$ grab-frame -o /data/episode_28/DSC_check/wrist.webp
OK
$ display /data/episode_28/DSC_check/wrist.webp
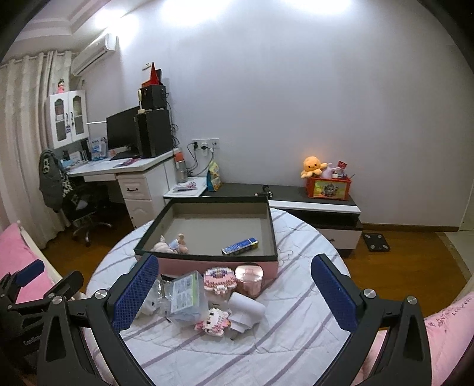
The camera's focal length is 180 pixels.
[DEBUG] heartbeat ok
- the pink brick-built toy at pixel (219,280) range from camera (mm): 266
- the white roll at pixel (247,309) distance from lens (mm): 221
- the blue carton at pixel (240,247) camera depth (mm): 370
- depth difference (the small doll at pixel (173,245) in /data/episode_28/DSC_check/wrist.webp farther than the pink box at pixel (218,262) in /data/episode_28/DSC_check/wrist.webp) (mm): 65
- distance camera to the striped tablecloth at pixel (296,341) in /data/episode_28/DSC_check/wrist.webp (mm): 194
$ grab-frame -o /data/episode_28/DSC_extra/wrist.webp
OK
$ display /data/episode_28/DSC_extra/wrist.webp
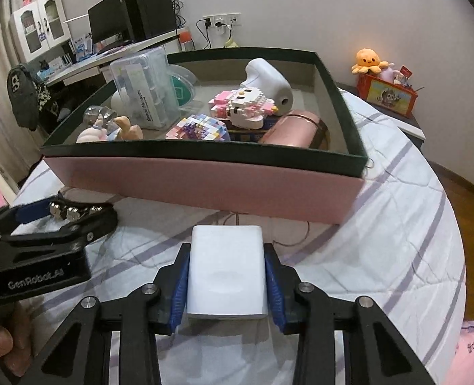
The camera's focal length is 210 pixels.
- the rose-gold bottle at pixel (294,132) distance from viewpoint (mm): 128
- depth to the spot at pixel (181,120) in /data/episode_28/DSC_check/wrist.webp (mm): 1421
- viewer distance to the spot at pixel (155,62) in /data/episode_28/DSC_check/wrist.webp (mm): 1192
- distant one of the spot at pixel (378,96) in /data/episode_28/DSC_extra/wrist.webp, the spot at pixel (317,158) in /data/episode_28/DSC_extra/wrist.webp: spot at pixel (378,96) in /data/episode_28/DSC_extra/wrist.webp
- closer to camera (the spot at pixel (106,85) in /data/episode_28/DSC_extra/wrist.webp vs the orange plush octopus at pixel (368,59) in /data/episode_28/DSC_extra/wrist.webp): spot at pixel (106,85) in /data/episode_28/DSC_extra/wrist.webp
